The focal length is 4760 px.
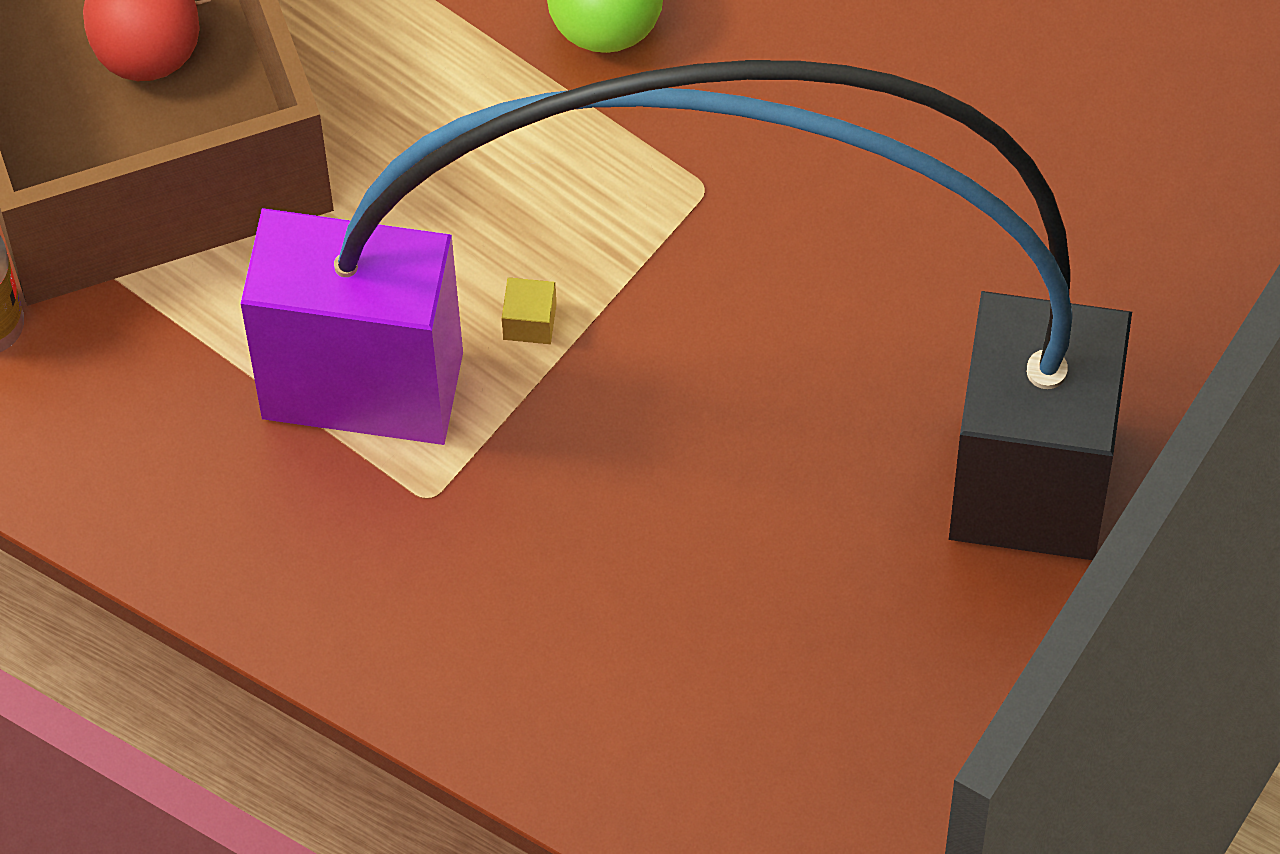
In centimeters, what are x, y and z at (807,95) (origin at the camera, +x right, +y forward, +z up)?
(10.6, 301.8, 21.0)

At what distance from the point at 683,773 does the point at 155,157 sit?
488mm

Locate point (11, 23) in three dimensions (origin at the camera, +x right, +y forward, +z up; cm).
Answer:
(-40.2, 304.3, 25.8)

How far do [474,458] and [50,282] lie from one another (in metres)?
0.287

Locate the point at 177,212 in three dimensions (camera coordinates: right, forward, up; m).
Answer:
(-0.284, 2.919, 0.132)

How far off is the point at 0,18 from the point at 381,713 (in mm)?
545

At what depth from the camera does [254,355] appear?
2.839m

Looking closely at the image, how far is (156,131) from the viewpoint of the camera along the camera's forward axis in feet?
9.864

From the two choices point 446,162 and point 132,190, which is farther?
point 132,190

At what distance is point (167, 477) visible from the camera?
9.526 feet

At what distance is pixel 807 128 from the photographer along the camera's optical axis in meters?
2.616

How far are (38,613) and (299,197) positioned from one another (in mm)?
693

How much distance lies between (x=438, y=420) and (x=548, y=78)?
270 millimetres

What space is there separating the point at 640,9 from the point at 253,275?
348 mm

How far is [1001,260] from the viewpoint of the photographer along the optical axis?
2964mm

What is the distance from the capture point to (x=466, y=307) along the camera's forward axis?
295.1 cm

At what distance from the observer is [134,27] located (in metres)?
2.961

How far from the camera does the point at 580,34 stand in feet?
9.822

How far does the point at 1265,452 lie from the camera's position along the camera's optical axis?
2589mm

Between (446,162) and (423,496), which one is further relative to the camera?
(423,496)
